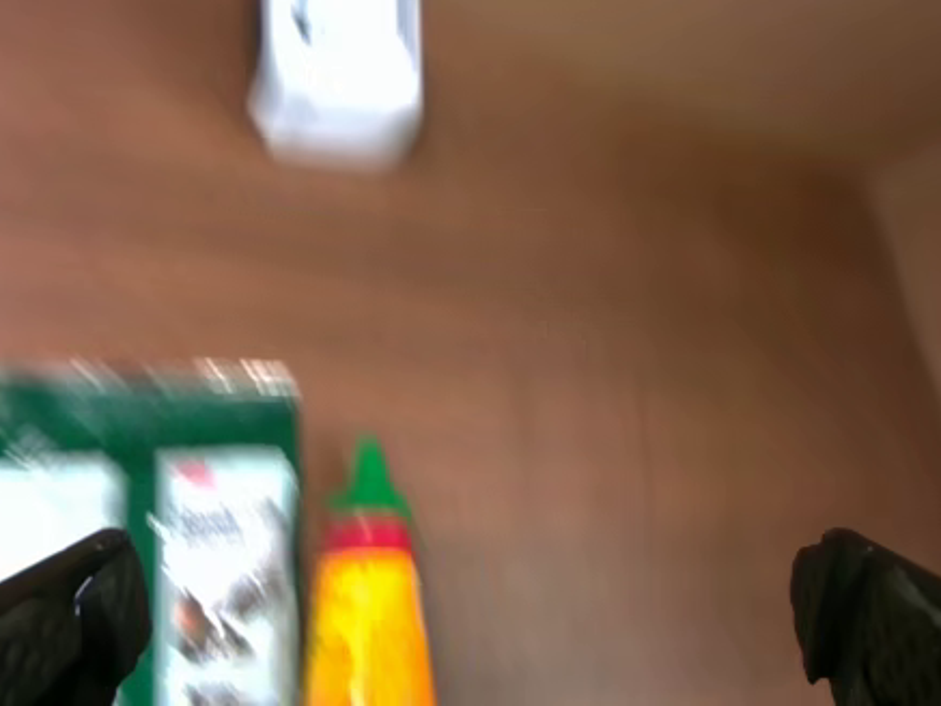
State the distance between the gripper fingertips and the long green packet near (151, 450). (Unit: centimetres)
27.8 centimetres.
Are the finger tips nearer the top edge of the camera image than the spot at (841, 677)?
Yes.
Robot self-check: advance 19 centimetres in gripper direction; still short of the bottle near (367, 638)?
No.
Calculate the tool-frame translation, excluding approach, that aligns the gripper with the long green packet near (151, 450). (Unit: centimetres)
Left: 15.4 centimetres, then down: 12.6 centimetres.
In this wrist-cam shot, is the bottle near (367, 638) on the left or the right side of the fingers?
Left.
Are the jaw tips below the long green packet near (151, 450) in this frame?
Yes.
